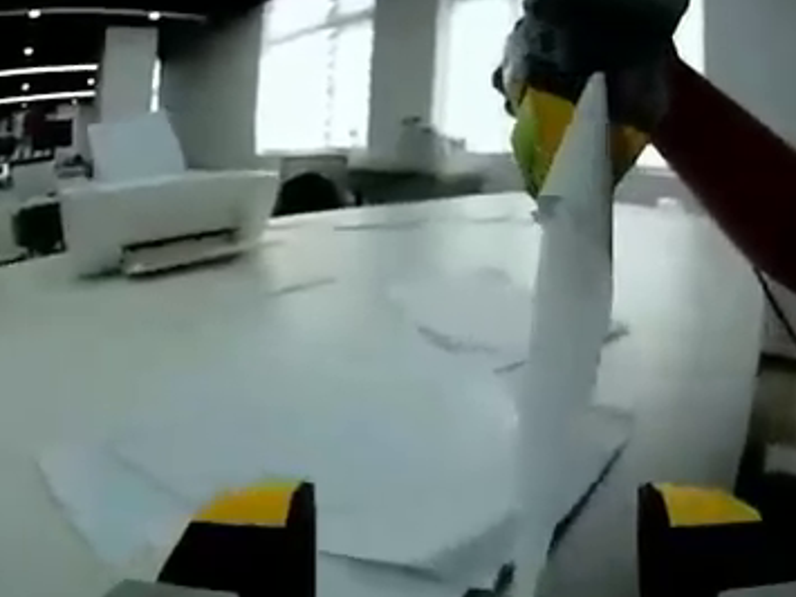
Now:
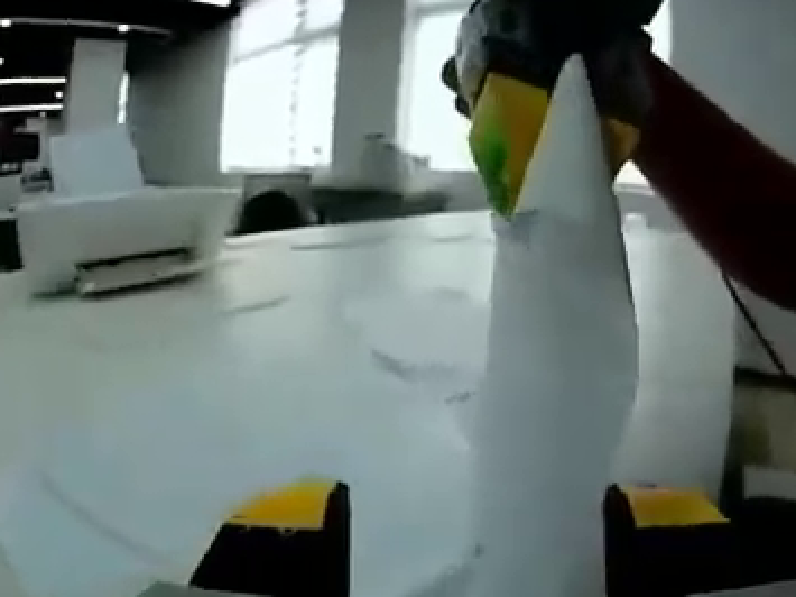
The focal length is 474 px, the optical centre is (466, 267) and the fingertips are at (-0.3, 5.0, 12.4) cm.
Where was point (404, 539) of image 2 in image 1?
[453, 496]
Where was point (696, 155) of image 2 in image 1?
[724, 156]
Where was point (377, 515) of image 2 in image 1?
[424, 476]
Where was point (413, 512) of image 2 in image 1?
[461, 473]
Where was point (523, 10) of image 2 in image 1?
[561, 32]
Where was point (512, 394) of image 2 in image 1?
[550, 371]
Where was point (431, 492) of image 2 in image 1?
[479, 455]
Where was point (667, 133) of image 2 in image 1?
[693, 135]
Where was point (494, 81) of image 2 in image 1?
[532, 93]
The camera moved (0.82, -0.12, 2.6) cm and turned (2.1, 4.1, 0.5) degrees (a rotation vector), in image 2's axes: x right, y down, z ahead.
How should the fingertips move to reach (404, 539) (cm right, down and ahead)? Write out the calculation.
Same point in image 1: (453, 496)
Lens distortion: too large to triangulate
Depth ~ 21.0 cm
Right of the camera ~ -3.2 cm
Down from the camera ~ 13.8 cm
Offset = (right, down, depth) - fingertips = (-3.2, 13.8, 21.0) - (-0.3, 5.0, 12.4) = (-2.9, 8.8, 8.6) cm
Is that point where the fingertips would close? no
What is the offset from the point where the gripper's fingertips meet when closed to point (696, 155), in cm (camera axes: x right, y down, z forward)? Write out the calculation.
Same point in image 1: (724, 156)
Lens distortion: too large to triangulate
Depth ~ 29.5 cm
Right of the camera ~ 15.9 cm
Down from the camera ~ -7.7 cm
Offset = (right, down, depth) - fingertips = (15.9, -7.7, 29.5) - (-0.3, 5.0, 12.4) = (16.2, -12.7, 17.1) cm
Is that point where the fingertips would close? no
